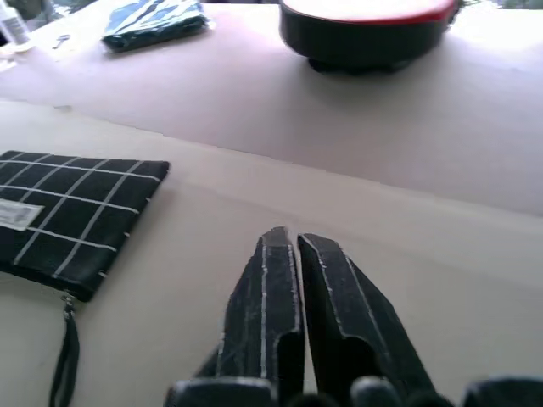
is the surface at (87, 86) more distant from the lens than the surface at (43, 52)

no

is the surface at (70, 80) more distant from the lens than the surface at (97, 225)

yes

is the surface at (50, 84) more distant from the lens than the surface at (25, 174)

yes

